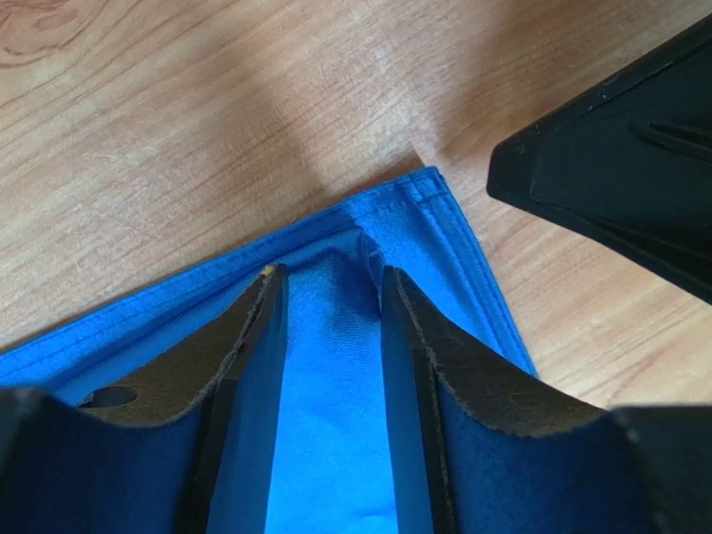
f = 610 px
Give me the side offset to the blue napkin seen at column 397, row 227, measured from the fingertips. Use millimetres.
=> 16 mm to the right
